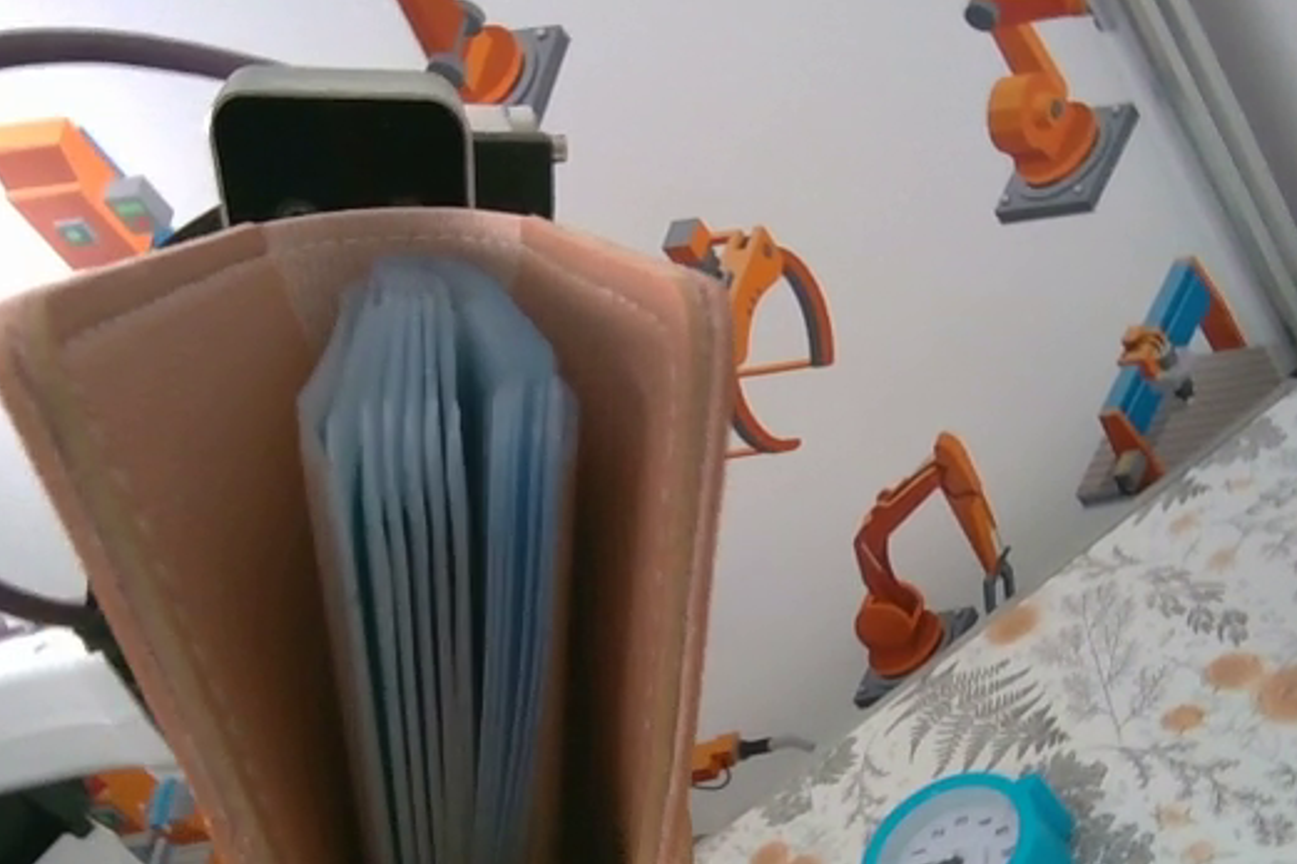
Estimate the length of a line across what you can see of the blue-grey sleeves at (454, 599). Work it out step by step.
True size ≈ 1.7 cm
Edge pixels: (330, 619), (559, 583)
Apparent size = √((559 - 330)² + (619 - 583)²) = 232 px
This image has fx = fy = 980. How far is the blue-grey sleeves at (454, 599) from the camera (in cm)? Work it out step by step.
Distance from the camera = focal length × true size / apparent size = 980 × 1.7 / 232 = 7.2 cm
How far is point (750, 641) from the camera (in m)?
0.786
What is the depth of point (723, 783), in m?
0.815
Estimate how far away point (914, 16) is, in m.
0.678
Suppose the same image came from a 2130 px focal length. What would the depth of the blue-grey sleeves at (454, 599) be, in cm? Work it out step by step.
Distance from the camera = focal length × true size / apparent size = 2130 × 1.7 / 232 = 15.6 cm
